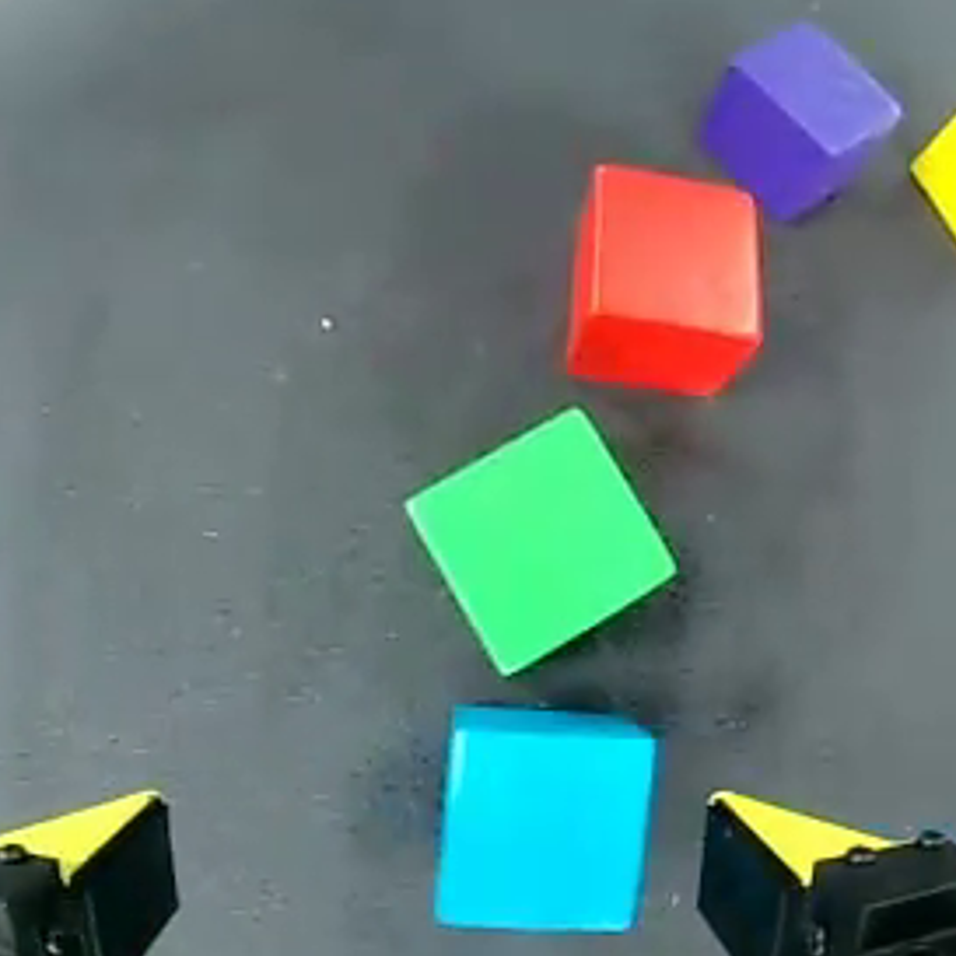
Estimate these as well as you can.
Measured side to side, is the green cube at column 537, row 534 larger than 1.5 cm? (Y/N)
Y.
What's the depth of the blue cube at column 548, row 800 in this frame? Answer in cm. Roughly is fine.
10 cm.
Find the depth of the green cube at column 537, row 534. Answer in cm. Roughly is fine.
11 cm.
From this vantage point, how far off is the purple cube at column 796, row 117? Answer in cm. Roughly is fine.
12 cm.
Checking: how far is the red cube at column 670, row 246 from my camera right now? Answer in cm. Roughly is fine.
11 cm.
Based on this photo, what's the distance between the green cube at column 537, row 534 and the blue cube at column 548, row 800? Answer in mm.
38 mm.
